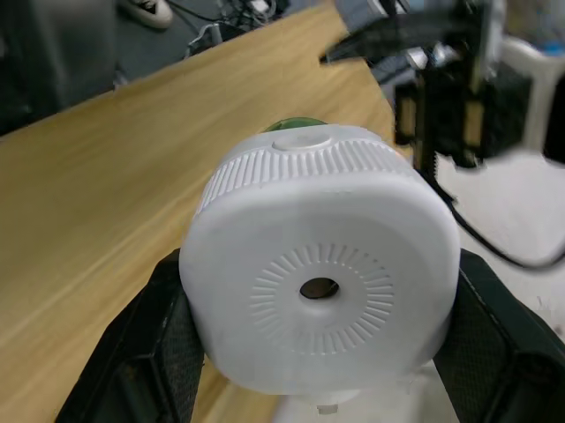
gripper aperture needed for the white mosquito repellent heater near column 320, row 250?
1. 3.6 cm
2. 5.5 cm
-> 2
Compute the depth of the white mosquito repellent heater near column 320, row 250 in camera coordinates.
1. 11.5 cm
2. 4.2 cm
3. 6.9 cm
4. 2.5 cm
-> 3
